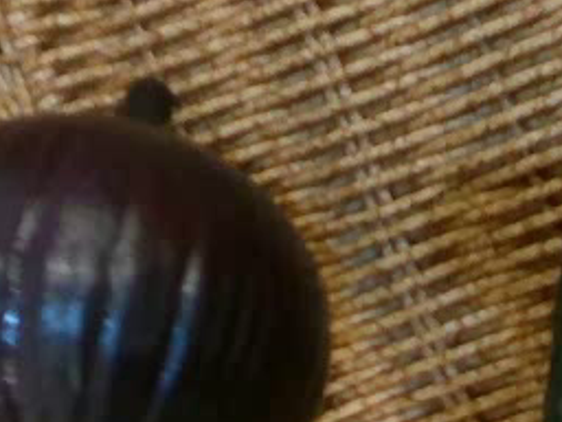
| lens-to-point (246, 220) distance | 0.21 m |
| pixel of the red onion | (77, 324) |
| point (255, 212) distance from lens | 0.21 m |
